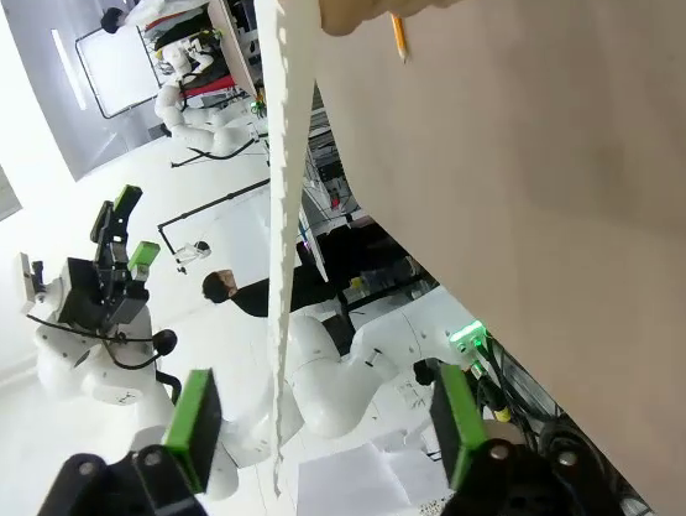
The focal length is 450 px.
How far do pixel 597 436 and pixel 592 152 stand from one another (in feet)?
0.806

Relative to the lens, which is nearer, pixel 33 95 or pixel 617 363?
pixel 617 363

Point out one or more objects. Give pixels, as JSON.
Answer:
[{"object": "paper", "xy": [286, 197]}]

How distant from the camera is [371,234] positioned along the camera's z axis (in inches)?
132.13

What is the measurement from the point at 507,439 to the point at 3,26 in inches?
168.60

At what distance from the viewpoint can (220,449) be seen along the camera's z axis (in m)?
0.856

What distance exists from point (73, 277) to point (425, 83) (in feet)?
1.406

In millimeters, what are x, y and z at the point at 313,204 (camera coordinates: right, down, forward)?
(-189, -340, 2857)

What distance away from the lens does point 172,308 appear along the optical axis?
10.669 feet

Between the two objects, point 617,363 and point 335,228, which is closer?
point 617,363

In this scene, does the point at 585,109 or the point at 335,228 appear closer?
the point at 585,109

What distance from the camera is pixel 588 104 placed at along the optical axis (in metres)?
0.210

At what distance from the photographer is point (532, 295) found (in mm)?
360

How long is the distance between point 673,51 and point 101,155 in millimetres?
4765

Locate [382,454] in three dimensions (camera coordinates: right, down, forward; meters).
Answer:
(0.113, 0.551, 1.176)

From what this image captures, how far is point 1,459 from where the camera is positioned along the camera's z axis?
2635mm

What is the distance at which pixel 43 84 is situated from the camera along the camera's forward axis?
314.0 cm

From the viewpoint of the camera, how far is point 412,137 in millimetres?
472
